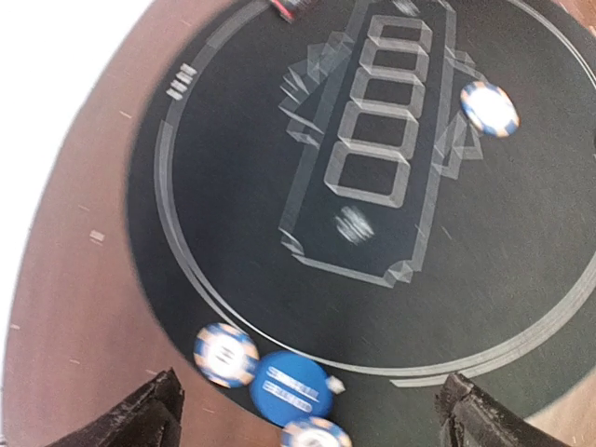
Q1. How far away does pixel <227, 187> sit from the point where this was shot? (in inches) Round it.
A1. 9in or so.

Q2. How far away does pixel <574, 150> sit from the point where this was shot? (in inches) Round it.
A2. 6in or so.

Q3. How far away does pixel <128, 190> sit from the point where this was shot? (in inches) Round it.
A3. 10in or so.

